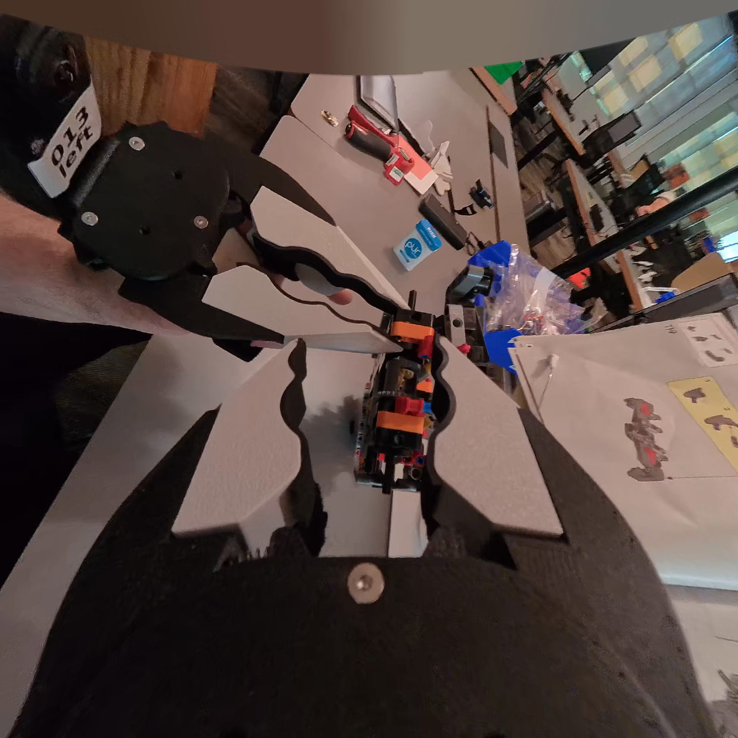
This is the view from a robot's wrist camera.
Which of these is closer to the viewer: the surface at column 657, row 254 or the surface at column 95, row 346?
the surface at column 95, row 346
Please tell me the depth of the surface at column 284, row 523 as seen from the camera.
69 millimeters
which of the surface at column 326, row 147 and the surface at column 253, row 166 does the camera see from farther away
the surface at column 326, row 147
How far away does the surface at column 69, row 182 sit from the point where this was shot?
126 millimeters
